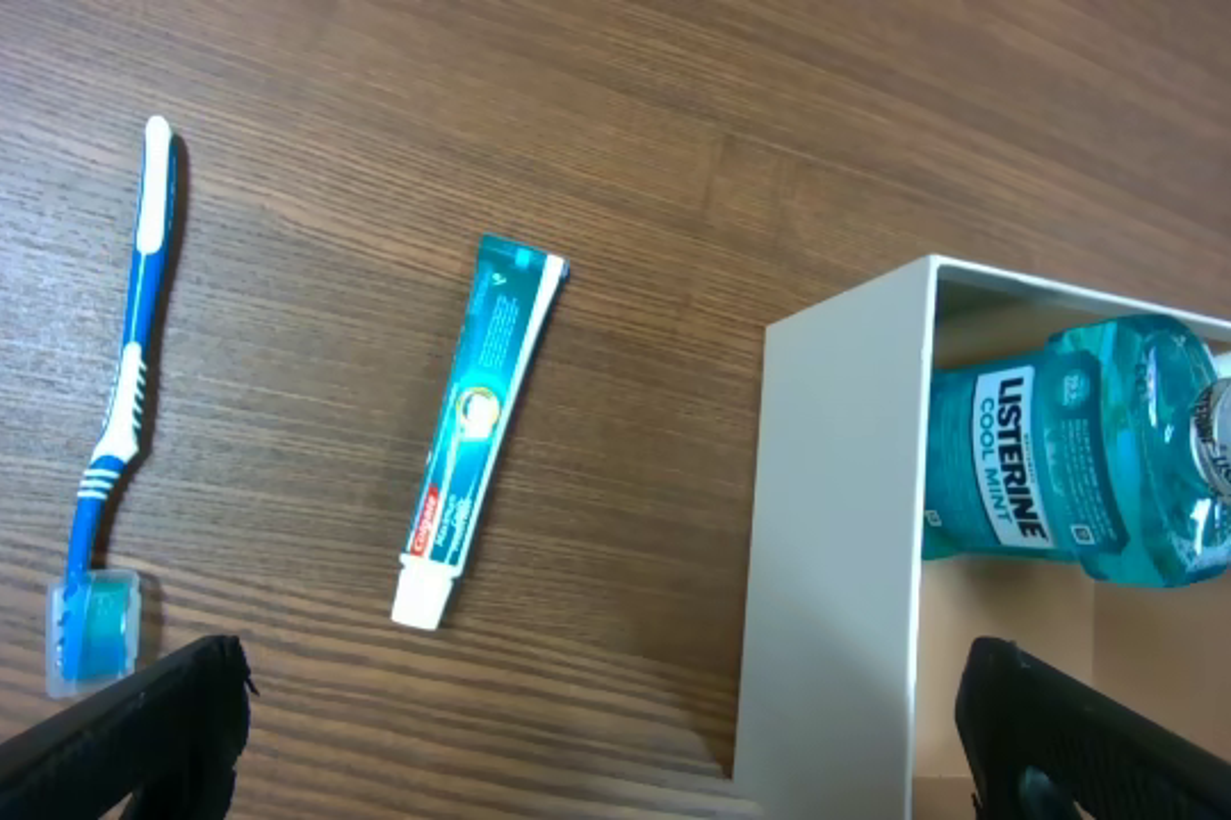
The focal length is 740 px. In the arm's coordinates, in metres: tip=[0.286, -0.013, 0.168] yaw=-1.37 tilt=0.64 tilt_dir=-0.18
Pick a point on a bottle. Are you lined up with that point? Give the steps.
Bottle: pixel (1104, 456)
Spot straight below the gripper: (469, 568)
Gap right in the picture ≈ 0.157 m
Gap up in the picture ≈ 0.038 m
Picture right, in the arm's axes = (cos(yaw), sin(yaw)) = (cos(-1.37), sin(-1.37)) = (0.199, -0.980)
Picture up, in the arm's axes = (-sin(yaw), cos(yaw)) = (0.980, 0.199)
Move = gap right · picture right + gap up · picture up = 0.157 · (0.199, -0.980) + 0.038 · (0.980, 0.199) = (0.068, -0.146) m
New position = tip + move = (0.286, -0.013) + (0.068, -0.146) = (0.354, -0.159) m
Length of the move = √(0.068² + (-0.146)²) = 0.161 m
Lined up (within 0.02 m)? 0.161 ≥ 0.02, so no
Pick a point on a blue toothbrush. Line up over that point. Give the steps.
Blue toothbrush: pixel (96, 593)
Spot straight below the gripper: (469, 568)
Gap right in the picture ≈ -0.114 m
Gap up in the picture ≈ -0.006 m
Picture right, in the arm's axes = (cos(yaw), sin(yaw)) = (cos(-1.37), sin(-1.37)) = (0.199, -0.980)
Picture up, in the arm's axes = (-sin(yaw), cos(yaw)) = (0.980, 0.199)
Move = gap right · picture right + gap up · picture up = -0.114 · (0.199, -0.980) + (-0.006) · (0.980, 0.199) = (-0.029, 0.111) m
New position = tip + move = (0.286, -0.013) + (-0.029, 0.111) = (0.257, 0.098) m
Length of the move = √((-0.029)² + 0.111²) = 0.115 m
Already lined up (within 0.02 m)? 0.115 ≥ 0.02, so no
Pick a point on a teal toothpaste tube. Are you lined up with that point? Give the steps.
Teal toothpaste tube: pixel (518, 272)
Spot straight below the gripper: (469, 568)
Gap right in the picture ≈ 0.013 m
Gap up in the picture ≈ 0.110 m
Picture right, in the arm's axes = (cos(yaw), sin(yaw)) = (cos(-1.37), sin(-1.37)) = (0.199, -0.980)
Picture up, in the arm's axes = (-sin(yaw), cos(yaw)) = (0.980, 0.199)
Move = gap right · picture right + gap up · picture up = 0.013 · (0.199, -0.980) + 0.110 · (0.980, 0.199) = (0.110, 0.009) m
New position = tip + move = (0.286, -0.013) + (0.110, 0.009) = (0.396, -0.004) m
Length of the move = √(0.110² + 0.009²) = 0.110 m
Lined up (within 0.02 m)? 0.110 ≥ 0.02, so no
